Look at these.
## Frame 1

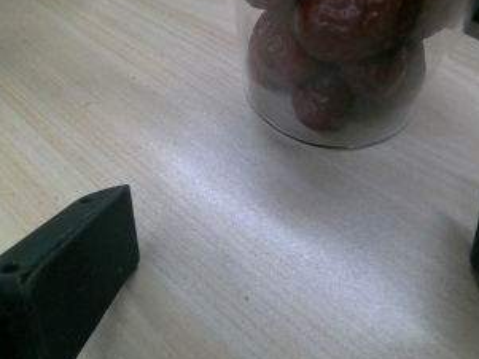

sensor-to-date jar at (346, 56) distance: 8 centimeters
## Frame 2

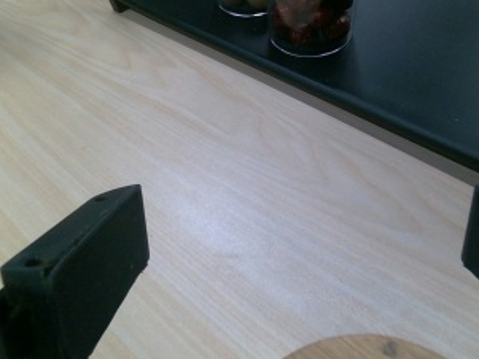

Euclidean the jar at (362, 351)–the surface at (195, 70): 24 centimeters
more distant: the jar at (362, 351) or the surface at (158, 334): the surface at (158, 334)
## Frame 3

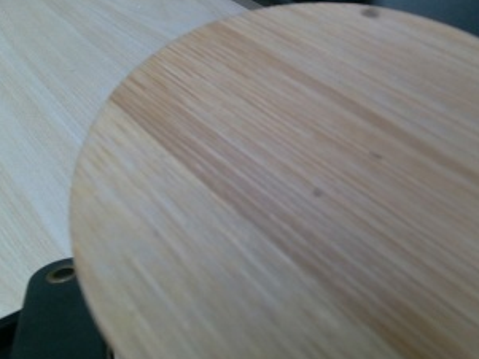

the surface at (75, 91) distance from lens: 21 centimeters
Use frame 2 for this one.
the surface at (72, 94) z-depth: 27 centimeters
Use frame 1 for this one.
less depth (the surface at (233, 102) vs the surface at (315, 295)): the surface at (315, 295)
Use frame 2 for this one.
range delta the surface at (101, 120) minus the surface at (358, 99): 4 centimeters
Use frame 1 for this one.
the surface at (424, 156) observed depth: 11 centimeters
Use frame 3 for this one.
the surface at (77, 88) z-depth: 21 centimeters
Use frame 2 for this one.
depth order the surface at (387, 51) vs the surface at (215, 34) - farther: the surface at (215, 34)
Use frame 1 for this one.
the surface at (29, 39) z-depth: 15 centimeters
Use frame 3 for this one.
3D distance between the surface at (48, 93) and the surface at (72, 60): 3 centimeters
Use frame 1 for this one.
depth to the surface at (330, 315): 9 centimeters
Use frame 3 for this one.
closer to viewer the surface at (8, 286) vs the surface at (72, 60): the surface at (8, 286)
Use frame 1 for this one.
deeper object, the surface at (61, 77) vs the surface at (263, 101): the surface at (61, 77)
